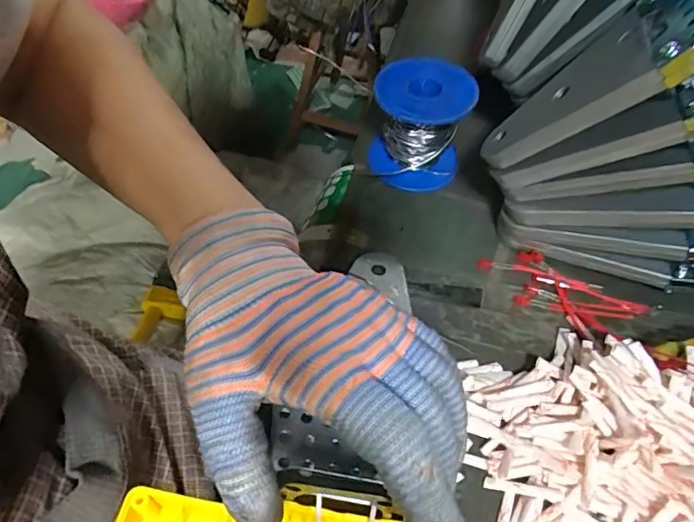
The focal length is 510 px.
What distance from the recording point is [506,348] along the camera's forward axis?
0.914ft

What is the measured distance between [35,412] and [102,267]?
1015 millimetres

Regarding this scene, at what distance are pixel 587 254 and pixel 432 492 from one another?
0.613ft

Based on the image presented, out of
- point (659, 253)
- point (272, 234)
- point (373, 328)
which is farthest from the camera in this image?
point (659, 253)

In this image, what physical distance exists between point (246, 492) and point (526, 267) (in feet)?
0.687

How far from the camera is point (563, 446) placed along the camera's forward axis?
23.7 centimetres

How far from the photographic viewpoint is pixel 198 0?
1.564m

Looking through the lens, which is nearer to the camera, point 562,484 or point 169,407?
point 562,484

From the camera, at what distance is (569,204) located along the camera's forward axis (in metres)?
0.278

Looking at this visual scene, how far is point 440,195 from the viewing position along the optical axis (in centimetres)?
35.3

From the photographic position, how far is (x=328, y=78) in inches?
69.40

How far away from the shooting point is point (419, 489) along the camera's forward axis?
17.1 centimetres

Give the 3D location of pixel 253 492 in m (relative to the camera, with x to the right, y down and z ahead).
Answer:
(-0.034, 0.085, 0.188)

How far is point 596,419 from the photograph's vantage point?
24.0cm

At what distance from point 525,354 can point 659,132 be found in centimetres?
12.7

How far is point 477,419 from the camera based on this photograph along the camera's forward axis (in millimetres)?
245

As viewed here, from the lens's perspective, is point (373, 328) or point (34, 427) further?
point (34, 427)

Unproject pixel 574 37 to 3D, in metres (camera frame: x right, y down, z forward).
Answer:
(0.128, -0.125, 0.285)

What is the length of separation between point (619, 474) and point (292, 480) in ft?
0.483

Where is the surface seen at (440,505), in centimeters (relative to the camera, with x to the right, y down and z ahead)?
(3.1, 8.2, 17.1)

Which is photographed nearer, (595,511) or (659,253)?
(595,511)

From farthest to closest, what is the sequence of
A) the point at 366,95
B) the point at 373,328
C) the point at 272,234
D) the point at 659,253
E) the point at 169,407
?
the point at 366,95, the point at 169,407, the point at 659,253, the point at 272,234, the point at 373,328

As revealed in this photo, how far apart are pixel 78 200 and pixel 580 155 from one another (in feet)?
4.070
